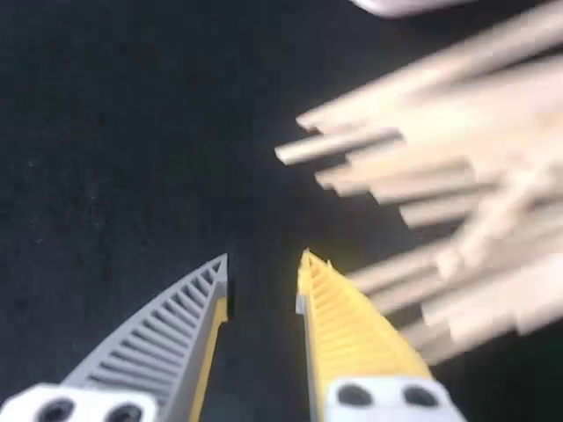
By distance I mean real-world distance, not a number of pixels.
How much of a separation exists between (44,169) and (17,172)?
0.013 metres

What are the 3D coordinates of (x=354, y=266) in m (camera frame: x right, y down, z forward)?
(0.039, 0.029, 0.187)

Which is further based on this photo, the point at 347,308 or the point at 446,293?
the point at 446,293

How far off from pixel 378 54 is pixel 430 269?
10.0 centimetres

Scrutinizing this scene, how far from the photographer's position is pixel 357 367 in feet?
0.275

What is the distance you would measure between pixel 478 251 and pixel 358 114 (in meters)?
0.083

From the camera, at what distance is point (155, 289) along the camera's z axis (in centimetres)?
19.0

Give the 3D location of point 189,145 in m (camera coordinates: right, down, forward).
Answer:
(-0.037, -0.027, 0.182)

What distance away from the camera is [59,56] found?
17.9 centimetres

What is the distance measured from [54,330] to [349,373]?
0.543 ft

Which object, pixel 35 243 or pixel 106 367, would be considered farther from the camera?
pixel 35 243

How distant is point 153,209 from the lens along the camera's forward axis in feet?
0.608

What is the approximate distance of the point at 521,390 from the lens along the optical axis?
7.56 inches

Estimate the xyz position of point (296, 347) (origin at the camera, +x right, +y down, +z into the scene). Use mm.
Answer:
(12, 68, 191)

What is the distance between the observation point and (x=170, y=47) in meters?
0.178

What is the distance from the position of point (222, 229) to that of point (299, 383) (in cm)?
8.3

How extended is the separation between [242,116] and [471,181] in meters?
0.107

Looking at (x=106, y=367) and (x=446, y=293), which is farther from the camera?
(x=446, y=293)

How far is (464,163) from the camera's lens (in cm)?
18.0

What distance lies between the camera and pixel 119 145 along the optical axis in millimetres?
183

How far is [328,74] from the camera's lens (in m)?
0.177
